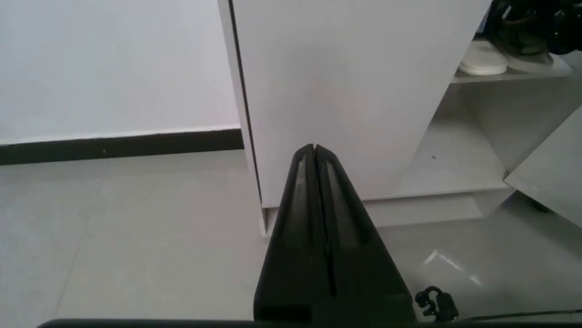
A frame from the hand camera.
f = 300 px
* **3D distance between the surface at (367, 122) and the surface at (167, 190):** 47.9 cm
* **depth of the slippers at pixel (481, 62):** 37.1 cm
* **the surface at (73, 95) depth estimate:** 57.6 cm
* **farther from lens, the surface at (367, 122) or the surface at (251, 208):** the surface at (251, 208)
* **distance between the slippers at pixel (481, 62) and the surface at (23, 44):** 70.2 cm
